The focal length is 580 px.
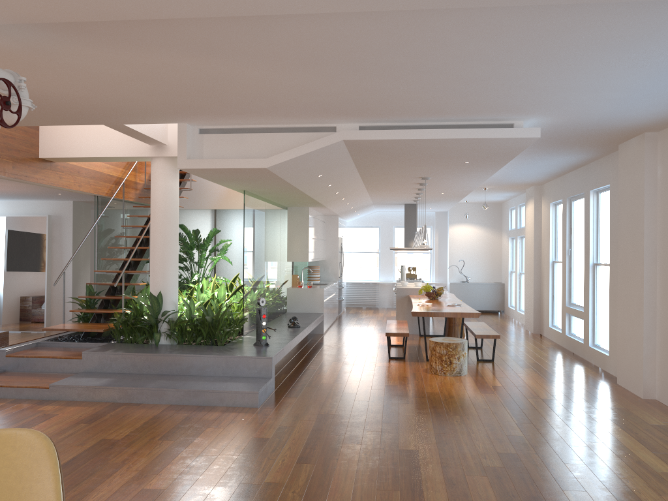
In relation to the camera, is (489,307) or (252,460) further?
(489,307)

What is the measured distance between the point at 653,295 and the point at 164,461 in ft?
16.0

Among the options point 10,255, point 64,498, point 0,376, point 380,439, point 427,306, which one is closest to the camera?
point 64,498

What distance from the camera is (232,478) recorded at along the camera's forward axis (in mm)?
3744

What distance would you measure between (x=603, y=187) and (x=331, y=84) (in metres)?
4.81

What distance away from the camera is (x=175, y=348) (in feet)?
21.3

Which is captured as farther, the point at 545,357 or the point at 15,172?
the point at 545,357

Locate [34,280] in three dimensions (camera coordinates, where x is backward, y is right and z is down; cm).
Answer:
(-1028, -533, 54)

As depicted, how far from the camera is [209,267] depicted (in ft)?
36.9

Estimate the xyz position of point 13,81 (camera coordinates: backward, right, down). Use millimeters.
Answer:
(-3258, -1806, -950)

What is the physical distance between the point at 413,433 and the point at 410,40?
9.94 feet

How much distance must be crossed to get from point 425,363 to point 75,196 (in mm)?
6262

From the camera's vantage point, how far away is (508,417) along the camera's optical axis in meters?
5.19

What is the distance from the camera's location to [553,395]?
5.98 meters

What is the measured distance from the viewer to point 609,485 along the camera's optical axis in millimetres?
3683

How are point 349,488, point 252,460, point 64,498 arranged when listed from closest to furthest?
point 64,498, point 349,488, point 252,460

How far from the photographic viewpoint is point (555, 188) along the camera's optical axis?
379 inches

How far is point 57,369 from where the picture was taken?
6.28m

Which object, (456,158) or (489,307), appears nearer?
(456,158)

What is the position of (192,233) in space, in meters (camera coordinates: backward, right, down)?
(-10.34, -2.54, -0.30)

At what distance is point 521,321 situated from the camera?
39.8ft

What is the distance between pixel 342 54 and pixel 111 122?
2987 millimetres

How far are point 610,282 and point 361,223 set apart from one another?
8.75 metres
